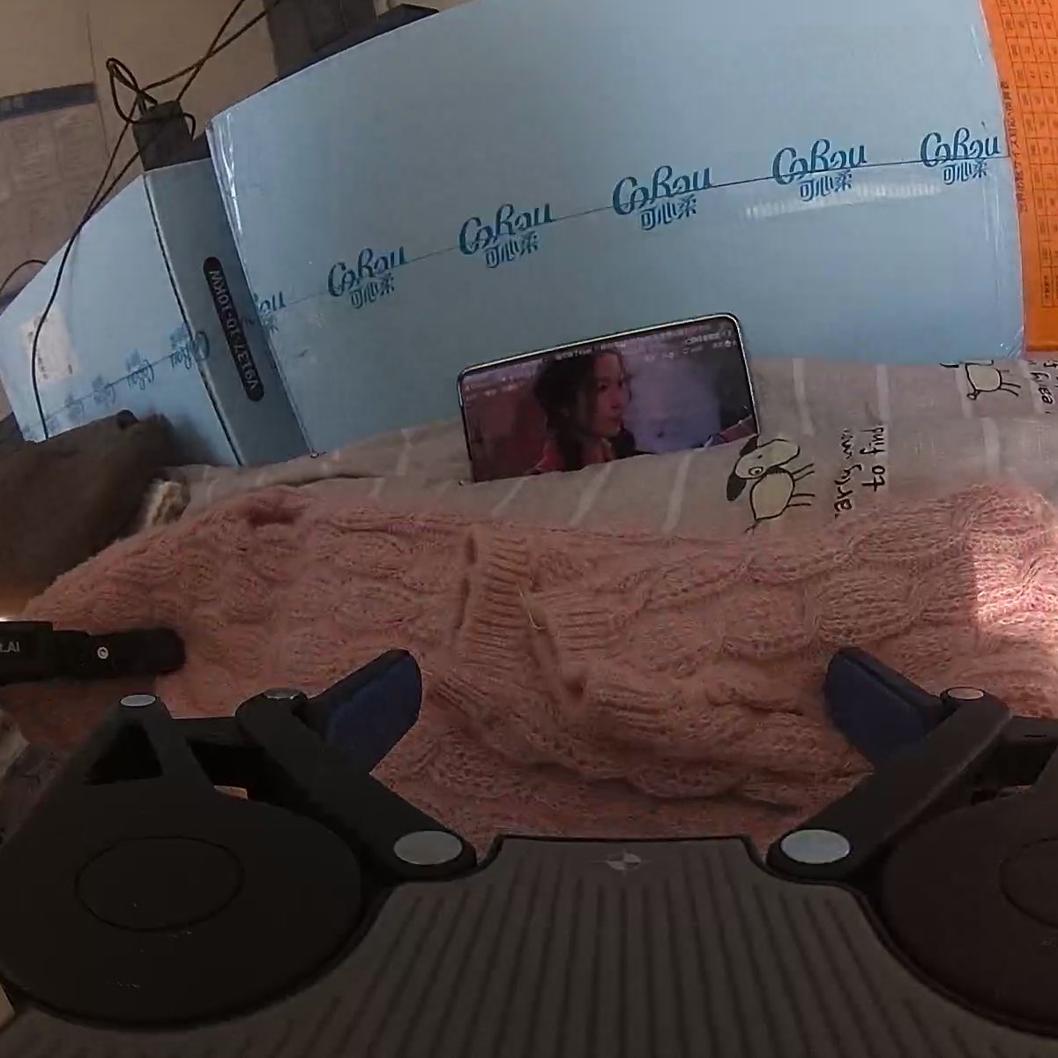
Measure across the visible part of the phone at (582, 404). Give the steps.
True size ≈ 16.4 cm
Opposite edges: (464, 427), (749, 373)
Size in pixels = √((749 - 464)² + (427 - 373)²) = 290 px
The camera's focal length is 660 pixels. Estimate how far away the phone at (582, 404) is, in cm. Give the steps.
Depth = focal length · true size / size in pixels = 660 · 16.4 / 290 = 37.3 cm
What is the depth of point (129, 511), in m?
0.362
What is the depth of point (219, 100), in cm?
221.3
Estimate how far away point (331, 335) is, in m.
0.373
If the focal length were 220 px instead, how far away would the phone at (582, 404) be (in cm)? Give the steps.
Depth = focal length · true size / size in pixels = 220 · 16.4 / 290 = 12.4 cm
